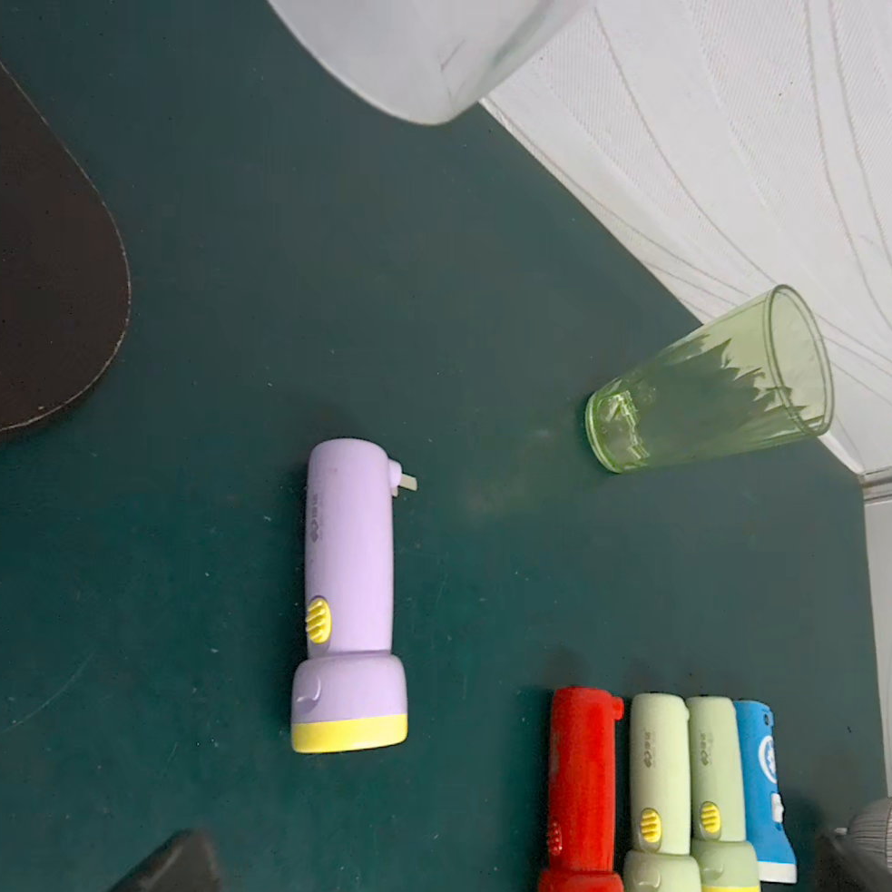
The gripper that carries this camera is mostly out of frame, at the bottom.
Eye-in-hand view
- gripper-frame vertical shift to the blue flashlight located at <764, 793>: Down by 27.0 cm.
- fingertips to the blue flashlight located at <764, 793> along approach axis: 24.7 cm.
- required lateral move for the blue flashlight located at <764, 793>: Right.
